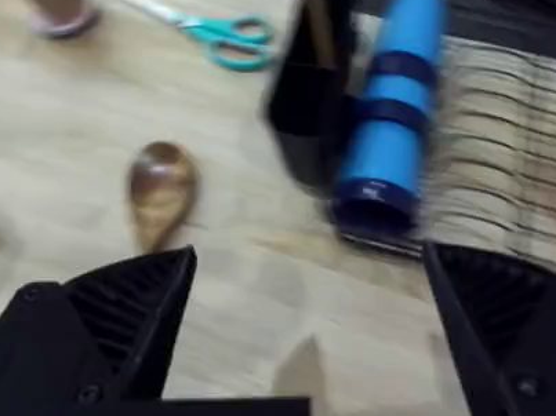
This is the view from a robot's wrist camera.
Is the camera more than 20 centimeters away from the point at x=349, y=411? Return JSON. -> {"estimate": true}
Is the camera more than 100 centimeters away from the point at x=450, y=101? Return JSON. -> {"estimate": false}
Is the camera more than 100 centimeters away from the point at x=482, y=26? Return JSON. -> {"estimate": true}
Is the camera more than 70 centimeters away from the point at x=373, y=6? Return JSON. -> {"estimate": true}
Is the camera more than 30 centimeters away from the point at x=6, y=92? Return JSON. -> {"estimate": true}
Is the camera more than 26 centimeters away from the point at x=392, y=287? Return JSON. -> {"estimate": true}
